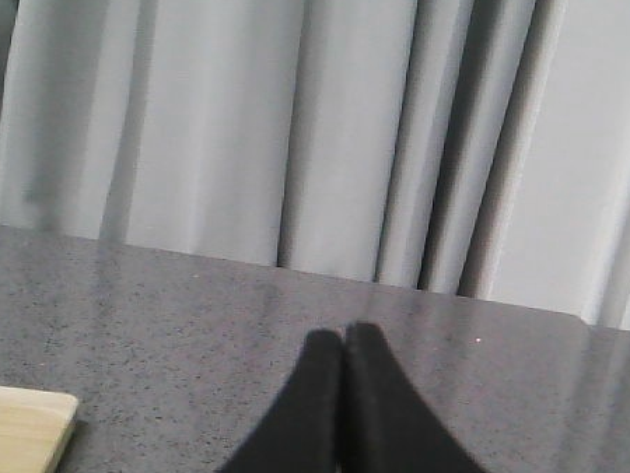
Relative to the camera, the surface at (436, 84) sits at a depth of 71.2 cm.
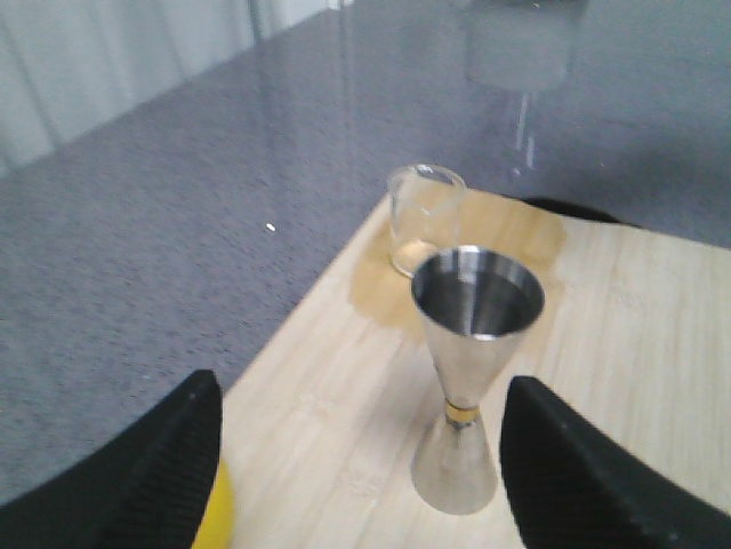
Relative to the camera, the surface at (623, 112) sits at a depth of 64.1 cm.
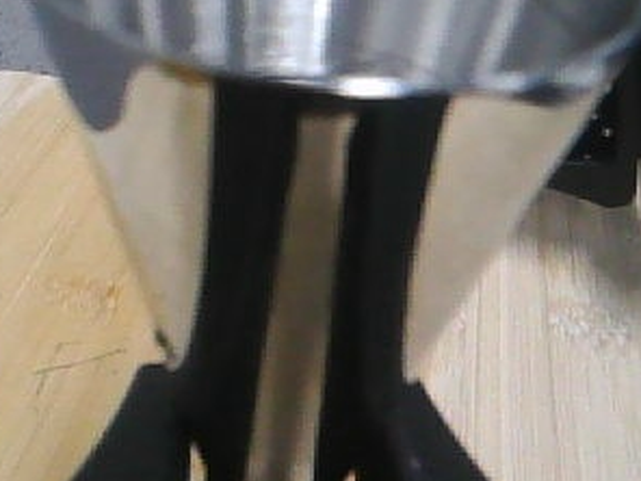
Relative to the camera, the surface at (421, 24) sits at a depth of 10.3 cm.
